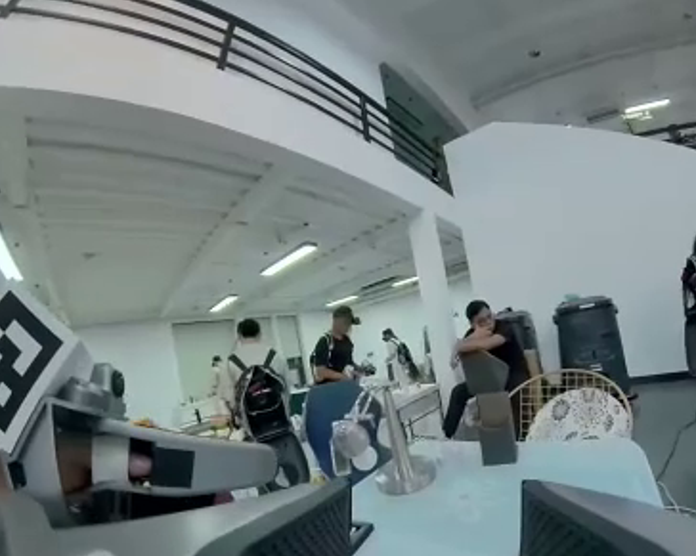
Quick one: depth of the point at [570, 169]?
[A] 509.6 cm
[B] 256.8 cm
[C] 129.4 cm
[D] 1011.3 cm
B
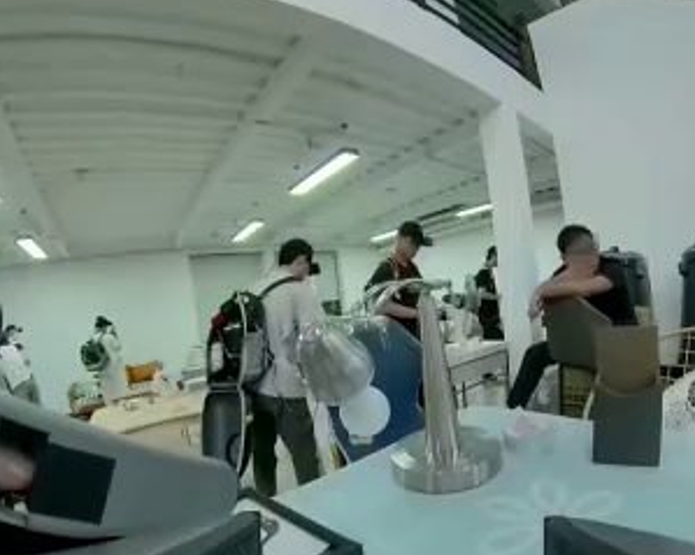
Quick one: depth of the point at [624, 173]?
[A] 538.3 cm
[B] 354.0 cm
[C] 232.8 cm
C
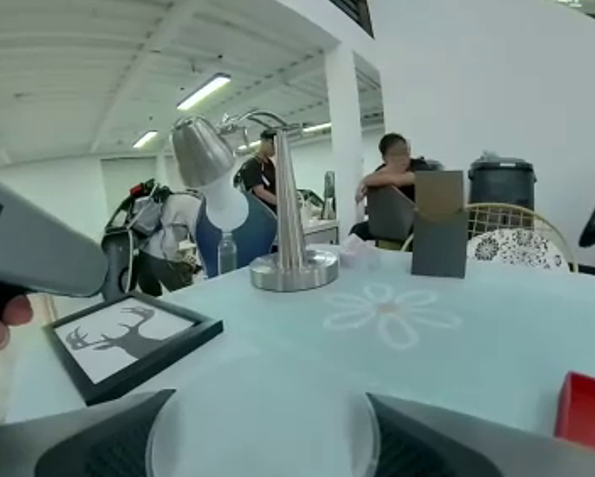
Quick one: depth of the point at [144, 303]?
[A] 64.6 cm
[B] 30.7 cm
B
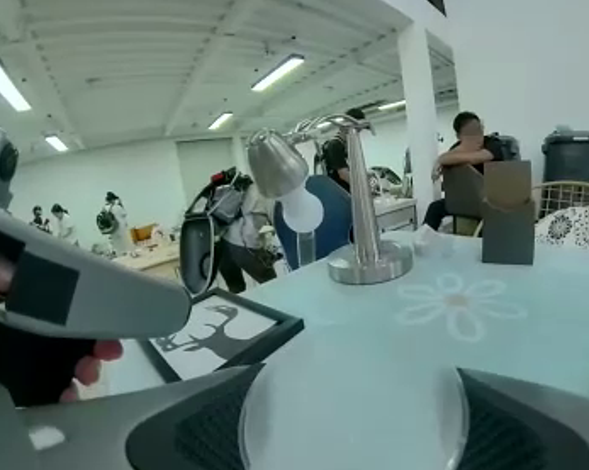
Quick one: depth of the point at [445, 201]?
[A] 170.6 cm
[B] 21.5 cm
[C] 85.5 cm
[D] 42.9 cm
A
